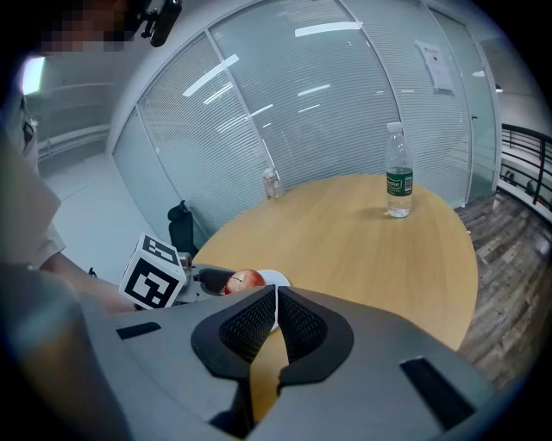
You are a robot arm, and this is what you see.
Estimate how far from the lens the surface at (216, 185) is. I need it in inches.
=> It's 42.4 inches away.
What distance is there between the surface at (344, 158) and the apple at pixel (245, 280)? I need it in inches.
=> roughly 38.4 inches
Depth of the apple at pixel (245, 280) from the viewer? I need it in inches.
=> Around 8.2 inches.
Estimate, in the real 3D scene, the distance from the surface at (210, 260) to the surface at (273, 226). I need it in inches.
=> Straight line: 10.9 inches.
